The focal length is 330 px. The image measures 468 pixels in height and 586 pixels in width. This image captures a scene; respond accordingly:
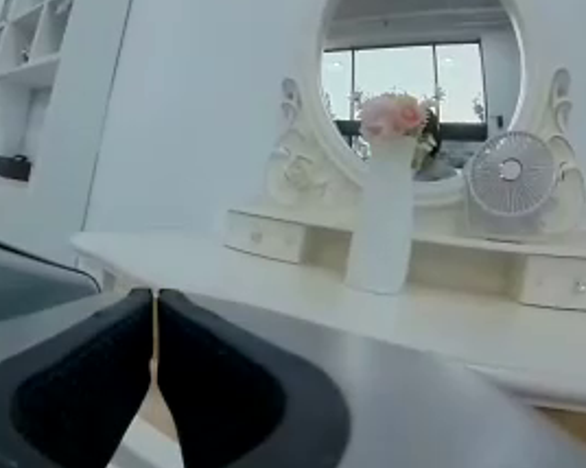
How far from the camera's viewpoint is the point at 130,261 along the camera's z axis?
441 mm

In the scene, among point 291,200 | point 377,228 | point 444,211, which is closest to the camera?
point 377,228

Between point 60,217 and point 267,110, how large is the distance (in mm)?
824

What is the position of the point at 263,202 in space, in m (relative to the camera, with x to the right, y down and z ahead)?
(-0.067, -0.073, 0.803)

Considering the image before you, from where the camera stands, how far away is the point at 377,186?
0.556 m

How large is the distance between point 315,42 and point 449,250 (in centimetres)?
53.4

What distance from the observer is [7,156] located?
1.172 m

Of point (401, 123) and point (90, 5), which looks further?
point (90, 5)

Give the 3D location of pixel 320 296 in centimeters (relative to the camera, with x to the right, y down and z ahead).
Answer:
(3.8, 8.4, 48.9)

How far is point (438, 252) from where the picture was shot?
2.009 feet

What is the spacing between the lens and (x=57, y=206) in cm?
96.6

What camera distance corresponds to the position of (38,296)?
9.1cm

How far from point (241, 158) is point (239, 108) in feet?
0.456

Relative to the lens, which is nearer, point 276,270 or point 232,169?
point 276,270

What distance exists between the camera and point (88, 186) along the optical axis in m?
1.059

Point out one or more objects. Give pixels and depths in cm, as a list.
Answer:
- table [431, 320]: 45.0 cm

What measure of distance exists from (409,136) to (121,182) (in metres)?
0.890

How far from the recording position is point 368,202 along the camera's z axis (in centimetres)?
56.7
